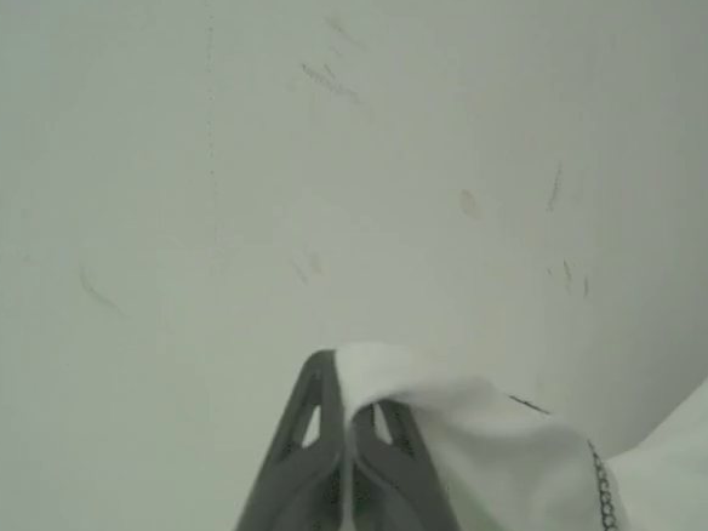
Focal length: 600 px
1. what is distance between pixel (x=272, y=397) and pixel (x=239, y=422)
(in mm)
Just about 21 mm.
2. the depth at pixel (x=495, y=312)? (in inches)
It's 13.6 in away.
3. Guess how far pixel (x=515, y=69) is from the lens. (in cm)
Depth: 31.9 cm.
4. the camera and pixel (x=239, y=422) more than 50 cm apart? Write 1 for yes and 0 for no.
0
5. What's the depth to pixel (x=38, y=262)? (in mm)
255 mm or so.
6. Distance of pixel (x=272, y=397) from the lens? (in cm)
Depth: 30.7 cm.
